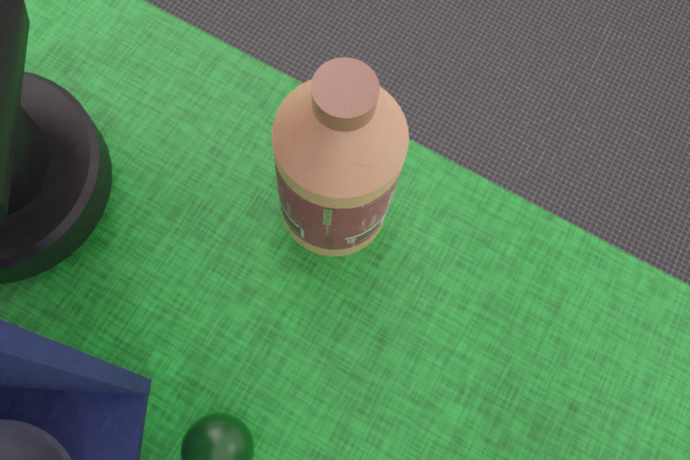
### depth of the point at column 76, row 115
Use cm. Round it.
~39 cm

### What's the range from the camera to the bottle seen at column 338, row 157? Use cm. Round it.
~30 cm

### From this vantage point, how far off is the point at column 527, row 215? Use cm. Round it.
~43 cm

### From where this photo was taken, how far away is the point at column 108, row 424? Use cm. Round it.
~36 cm

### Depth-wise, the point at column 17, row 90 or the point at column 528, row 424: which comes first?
The point at column 17, row 90

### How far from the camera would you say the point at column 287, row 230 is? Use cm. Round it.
~41 cm

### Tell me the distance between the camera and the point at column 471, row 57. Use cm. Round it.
~118 cm

